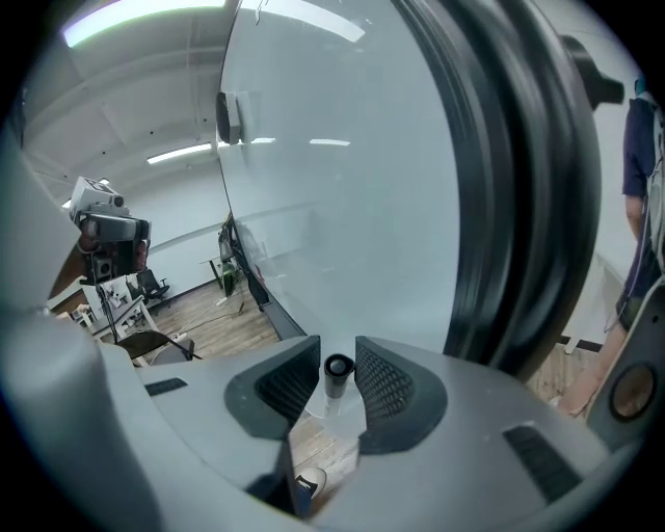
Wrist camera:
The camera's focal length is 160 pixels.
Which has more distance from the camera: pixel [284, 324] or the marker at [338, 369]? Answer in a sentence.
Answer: Between the marker at [338, 369] and pixel [284, 324], the object deeper in the scene is pixel [284, 324].
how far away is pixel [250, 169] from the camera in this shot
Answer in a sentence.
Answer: As far as I can tell, pixel [250, 169] is 23.2 centimetres from the camera.
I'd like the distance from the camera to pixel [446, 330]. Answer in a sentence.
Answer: In camera coordinates, pixel [446, 330] has a depth of 6.3 centimetres.
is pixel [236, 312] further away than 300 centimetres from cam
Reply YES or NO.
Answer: NO
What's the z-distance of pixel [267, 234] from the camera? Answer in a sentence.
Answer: From where the picture was taken, pixel [267, 234] is about 26.7 centimetres away.
